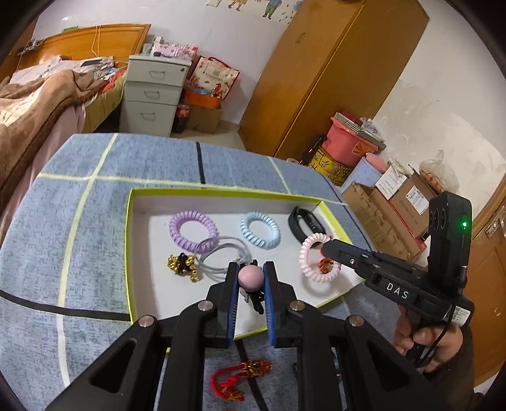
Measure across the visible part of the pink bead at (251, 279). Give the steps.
Actual size ≈ 1.5 cm
Edges: (251, 264), (251, 291)
Size in pixels = 291 - 264 = 27 px
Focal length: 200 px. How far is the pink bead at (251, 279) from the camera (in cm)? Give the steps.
Depth = focal length × actual size / size in pixels = 200 × 1.5 / 27 = 11.1 cm
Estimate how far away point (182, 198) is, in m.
0.202
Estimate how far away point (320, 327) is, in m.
0.063
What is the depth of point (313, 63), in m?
0.778
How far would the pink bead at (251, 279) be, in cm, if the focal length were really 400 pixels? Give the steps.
Depth = focal length × actual size / size in pixels = 400 × 1.5 / 27 = 22.2 cm
